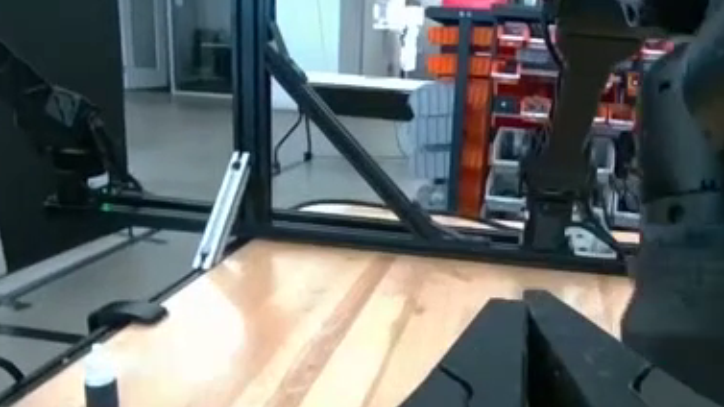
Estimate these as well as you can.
Input: Is the spot at pixel [615, 288] or is the spot at pixel [515, 29] the farther one from the camera?
(a) the spot at pixel [615, 288] (b) the spot at pixel [515, 29]
Output: (b)
Input: How much farther than the spot at pixel [479, 340] is the spot at pixel [102, 81] from the camera?
(a) 2.85m (b) 1.34m (c) 6.09m
Output: (a)
Input: Tell me the distance from the camera to the spot at pixel [542, 358].
(a) 0.05m (b) 0.26m (c) 0.15m (d) 0.08m
Output: (d)
Input: If I'm looking through this camera, how far away is the spot at pixel [406, 41]?
(a) 1.11m (b) 0.53m (c) 4.89m (d) 2.33m
Output: (c)
Input: Find the distance between the spot at pixel [452, 169] and the camera.
(a) 1.80m (b) 2.62m
Output: (b)
Input: dist the spot at pixel [406, 41] to the spot at pixel [479, 340]?
(a) 9.91m (b) 4.99m (c) 19.71m
Output: (b)
Input: Please determine how far apart the spot at pixel [102, 81] and the spot at pixel [542, 358] are.
(a) 3.12m (b) 9.32m (c) 5.39m (d) 1.81m
Output: (a)
